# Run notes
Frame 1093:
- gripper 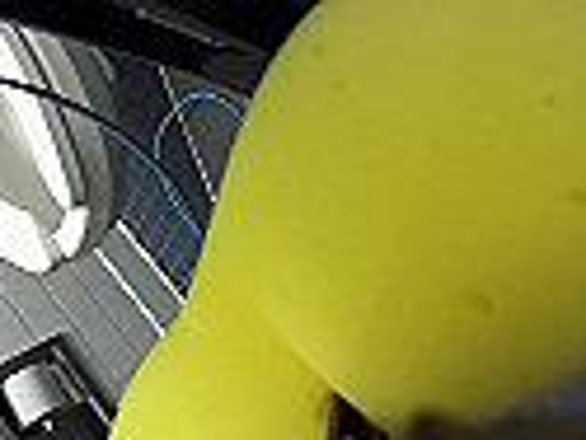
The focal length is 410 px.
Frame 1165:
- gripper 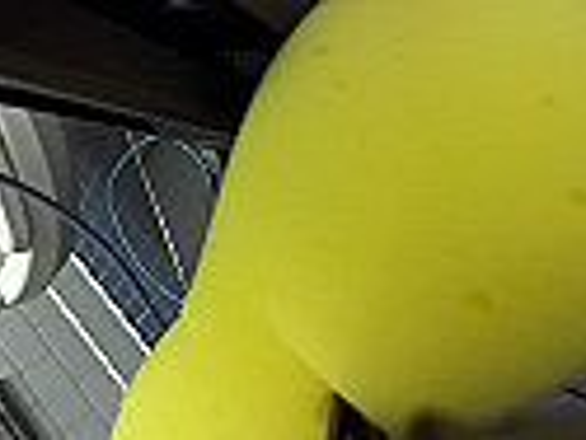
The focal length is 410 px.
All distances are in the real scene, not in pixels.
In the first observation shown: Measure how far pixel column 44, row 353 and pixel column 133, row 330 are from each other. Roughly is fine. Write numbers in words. Nineteen centimetres
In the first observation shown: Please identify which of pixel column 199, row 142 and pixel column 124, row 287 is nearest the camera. Pixel column 199, row 142
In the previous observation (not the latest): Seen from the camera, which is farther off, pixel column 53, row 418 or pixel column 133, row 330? Pixel column 133, row 330
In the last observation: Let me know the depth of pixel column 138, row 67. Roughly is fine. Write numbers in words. Eleven centimetres
